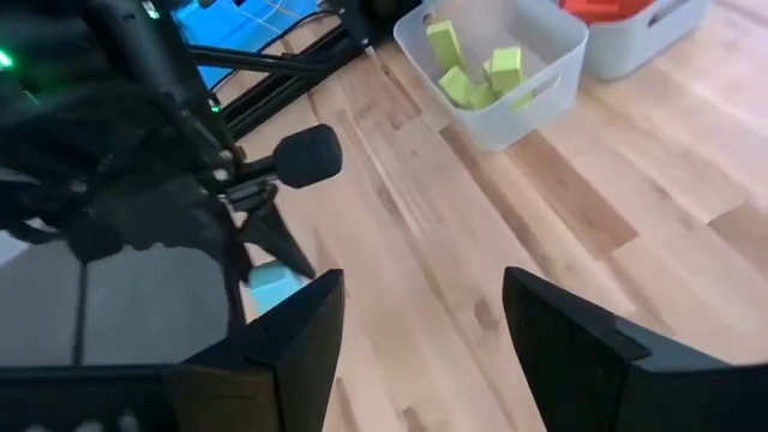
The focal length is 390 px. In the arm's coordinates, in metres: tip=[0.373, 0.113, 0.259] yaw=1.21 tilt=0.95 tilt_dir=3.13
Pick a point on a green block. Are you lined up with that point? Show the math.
Green block: pixel (441, 35)
Where the gripper would land if it went straight down: (547, 383)
Gap right in the picture: about -0.042 m
Gap up in the picture: about 0.384 m
Picture right, in the arm's axes = (cos(yaw), sin(yaw)) = (cos(1.21), sin(1.21)) = (0.353, 0.936)
Picture up, in the arm's axes = (-sin(yaw), cos(yaw)) = (-0.936, 0.353)
Move = gap right * picture right + gap up * picture up = -0.042 * (0.353, 0.936) + 0.384 * (-0.936, 0.353) = (-0.374, 0.096) m
Target = tip + move = (0.373, 0.113) + (-0.374, 0.096) = (-0.001, 0.209) m
Length of the move = sqrt((-0.374)^2 + 0.096^2) = 0.386 m
Lined up (within 0.02 m)? 0.386 >= 0.02, so no
